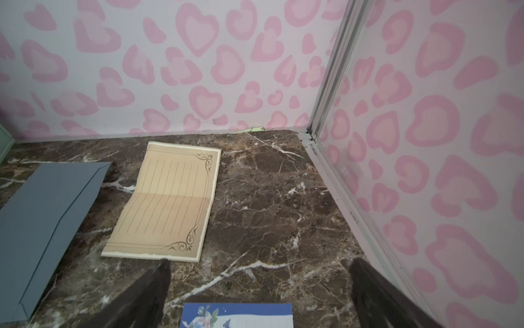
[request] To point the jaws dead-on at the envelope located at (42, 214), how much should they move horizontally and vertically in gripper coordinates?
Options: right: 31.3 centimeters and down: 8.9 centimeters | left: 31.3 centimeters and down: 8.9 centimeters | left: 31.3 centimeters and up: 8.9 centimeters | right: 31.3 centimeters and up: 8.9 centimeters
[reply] left: 31.3 centimeters and down: 8.9 centimeters
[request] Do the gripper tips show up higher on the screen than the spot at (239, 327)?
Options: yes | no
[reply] yes
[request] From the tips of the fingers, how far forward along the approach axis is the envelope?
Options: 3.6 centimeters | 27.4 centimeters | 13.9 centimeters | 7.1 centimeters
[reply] 13.9 centimeters
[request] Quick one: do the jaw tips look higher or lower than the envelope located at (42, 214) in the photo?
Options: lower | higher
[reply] lower
